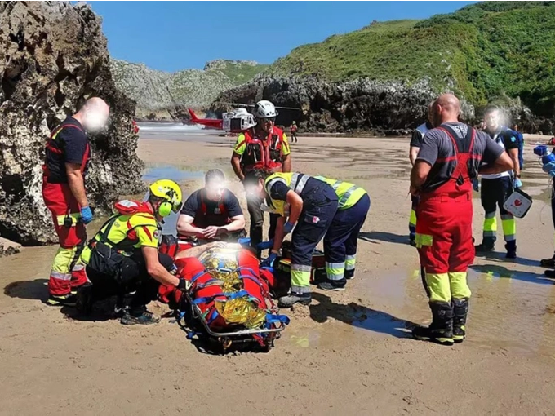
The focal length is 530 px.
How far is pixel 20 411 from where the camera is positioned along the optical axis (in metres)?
3.30

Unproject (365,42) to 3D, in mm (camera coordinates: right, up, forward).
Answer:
(10577, 20033, 63610)

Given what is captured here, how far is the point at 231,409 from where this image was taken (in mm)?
3427

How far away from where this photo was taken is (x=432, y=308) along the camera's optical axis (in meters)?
4.48

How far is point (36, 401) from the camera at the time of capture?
3.42 m

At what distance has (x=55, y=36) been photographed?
7.97m

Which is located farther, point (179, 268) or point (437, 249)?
point (179, 268)

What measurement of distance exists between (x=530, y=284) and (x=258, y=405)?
431 centimetres

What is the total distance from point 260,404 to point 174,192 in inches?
81.6

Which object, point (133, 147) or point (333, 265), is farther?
point (133, 147)

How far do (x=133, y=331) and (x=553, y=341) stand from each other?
12.2ft

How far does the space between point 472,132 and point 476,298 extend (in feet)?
7.42

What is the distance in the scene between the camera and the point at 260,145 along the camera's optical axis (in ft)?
23.0

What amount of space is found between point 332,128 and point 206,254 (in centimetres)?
4548

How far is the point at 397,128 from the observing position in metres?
48.4

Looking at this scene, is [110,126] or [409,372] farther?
[110,126]

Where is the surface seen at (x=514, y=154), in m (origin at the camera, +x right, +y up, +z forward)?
(3.33, 0.75, 7.42)

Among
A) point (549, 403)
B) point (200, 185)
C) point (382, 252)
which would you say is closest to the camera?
point (549, 403)

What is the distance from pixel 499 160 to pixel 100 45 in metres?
7.45

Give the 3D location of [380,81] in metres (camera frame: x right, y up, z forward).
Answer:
(9.67, 11.82, 49.44)

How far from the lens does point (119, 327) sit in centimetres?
467

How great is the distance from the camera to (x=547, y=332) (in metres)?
4.90

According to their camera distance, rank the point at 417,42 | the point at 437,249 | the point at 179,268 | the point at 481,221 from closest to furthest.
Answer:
the point at 437,249 → the point at 179,268 → the point at 481,221 → the point at 417,42
